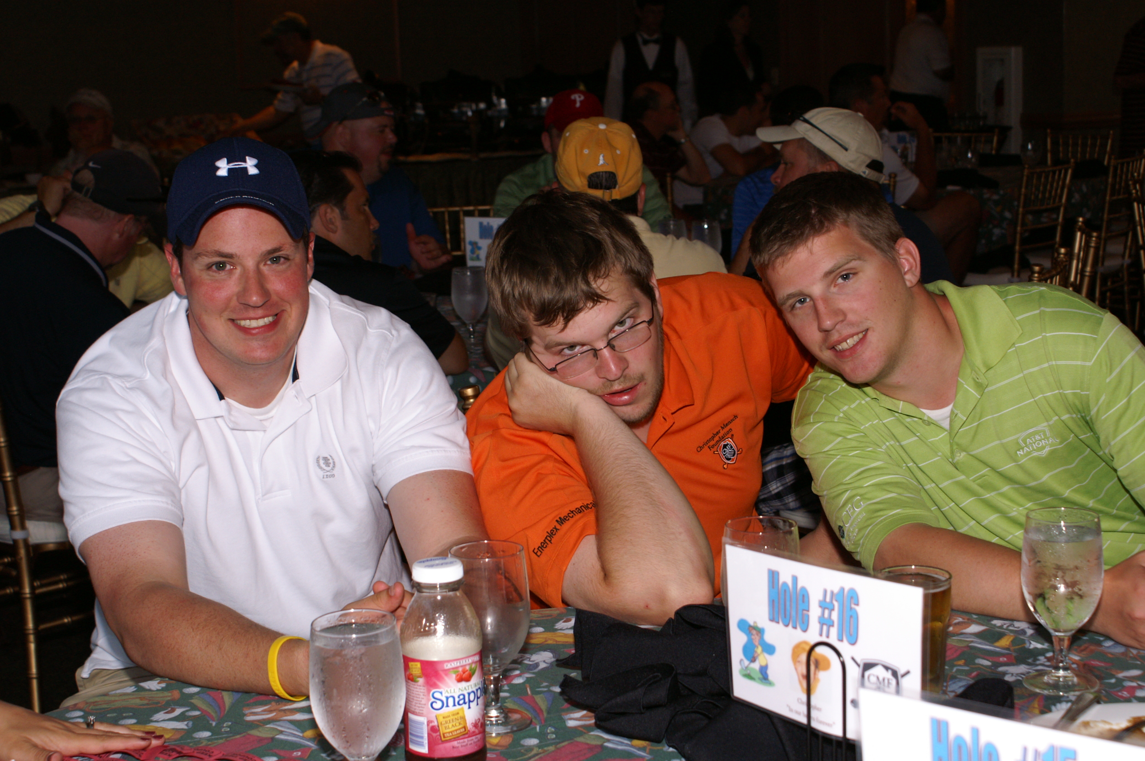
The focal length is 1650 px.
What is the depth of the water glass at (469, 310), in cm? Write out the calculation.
Endpoints: (471, 266), (471, 355)
Actual span: about 18.4 cm
Span in the image = 355 - 266 = 89 px
Distance from the camera = focal length * actual span / span in the image = 1650 * 18.4 / 89 = 341.1 cm
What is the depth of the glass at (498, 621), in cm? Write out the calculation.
Endpoints: (483, 540), (522, 729)
Actual span: about 18.1 cm
Span in the image = sqrt((522 - 483)^2 + (729 - 540)^2) = 193 px
Distance from the camera = focal length * actual span / span in the image = 1650 * 18.1 / 193 = 154.7 cm
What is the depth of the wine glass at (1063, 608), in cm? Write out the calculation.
Endpoints: (1062, 507), (1062, 694)
Actual span: about 19.1 cm
Span in the image = 694 - 507 = 187 px
Distance from the camera = focal length * actual span / span in the image = 1650 * 19.1 / 187 = 168.5 cm
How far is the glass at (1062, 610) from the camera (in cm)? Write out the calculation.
Endpoints: (1062, 507), (1062, 694)
Actual span: about 19.1 cm
Span in the image = 694 - 507 = 187 px
Distance from the camera = focal length * actual span / span in the image = 1650 * 19.1 / 187 = 168.5 cm
